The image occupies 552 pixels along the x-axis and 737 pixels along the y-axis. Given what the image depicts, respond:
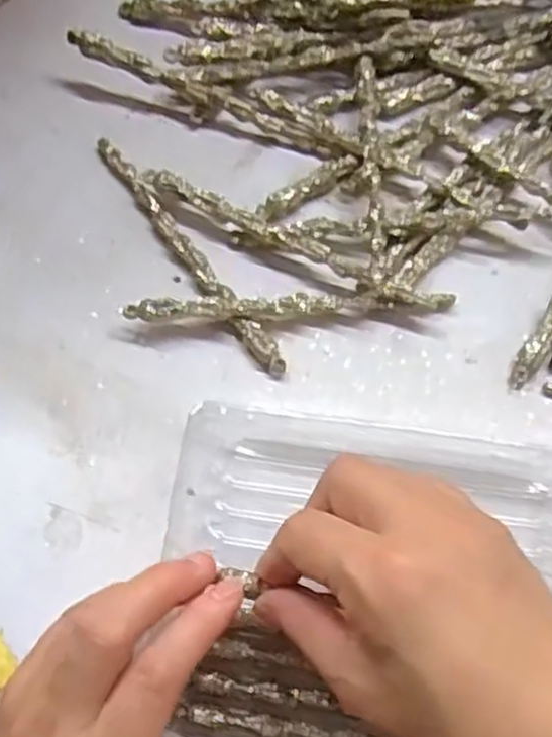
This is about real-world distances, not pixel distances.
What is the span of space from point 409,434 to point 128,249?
0.164m

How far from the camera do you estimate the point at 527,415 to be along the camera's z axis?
1.199 ft

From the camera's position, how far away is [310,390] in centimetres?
36.2

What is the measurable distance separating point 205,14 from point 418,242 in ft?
0.563

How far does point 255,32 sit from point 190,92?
1.90 inches

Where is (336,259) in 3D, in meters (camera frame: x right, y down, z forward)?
(0.028, -0.050, 0.369)

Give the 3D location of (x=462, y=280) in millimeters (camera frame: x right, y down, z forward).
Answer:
(91, -42, 389)

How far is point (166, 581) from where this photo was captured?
10.56 inches

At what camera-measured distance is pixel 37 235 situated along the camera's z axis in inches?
15.10

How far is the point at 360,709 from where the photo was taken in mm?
249

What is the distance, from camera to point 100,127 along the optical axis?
16.14 inches

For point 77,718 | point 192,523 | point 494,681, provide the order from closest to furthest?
point 494,681 → point 77,718 → point 192,523

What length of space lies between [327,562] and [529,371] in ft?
0.553

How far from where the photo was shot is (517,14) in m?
0.450

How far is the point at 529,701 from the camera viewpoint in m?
0.224

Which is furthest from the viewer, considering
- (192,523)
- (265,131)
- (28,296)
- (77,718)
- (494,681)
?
(265,131)

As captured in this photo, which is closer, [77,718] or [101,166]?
[77,718]

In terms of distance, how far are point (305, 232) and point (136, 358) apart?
0.102 metres

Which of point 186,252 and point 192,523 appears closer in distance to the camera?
point 192,523

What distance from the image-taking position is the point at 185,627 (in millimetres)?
265

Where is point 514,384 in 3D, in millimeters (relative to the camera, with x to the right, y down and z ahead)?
(111, 8, 369)

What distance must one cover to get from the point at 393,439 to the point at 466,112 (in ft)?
0.609
